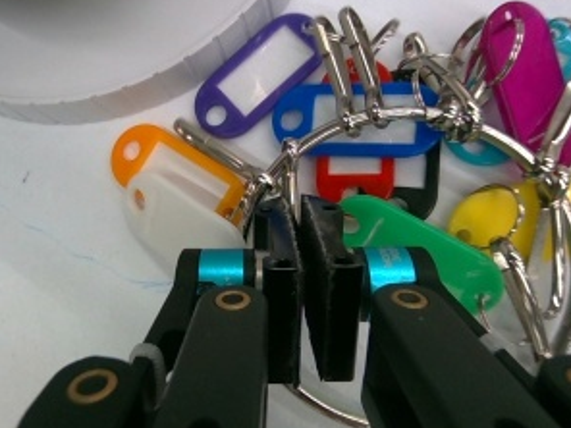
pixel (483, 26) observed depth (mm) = 119
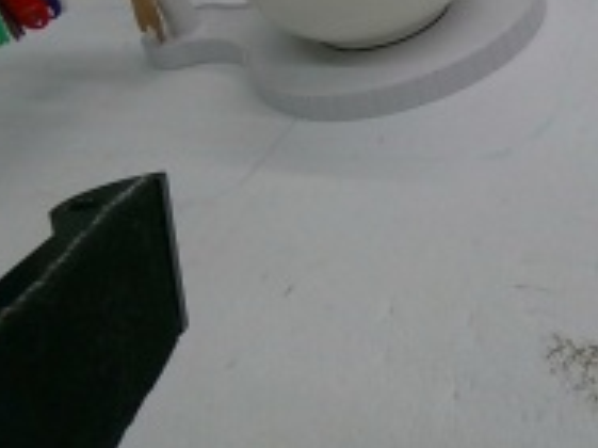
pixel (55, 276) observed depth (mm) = 72
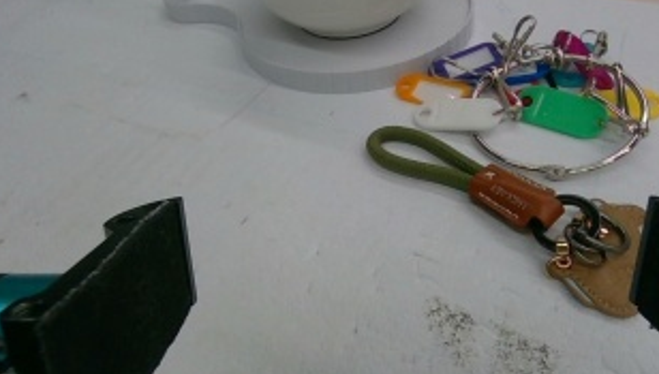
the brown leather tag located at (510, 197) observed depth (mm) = 198
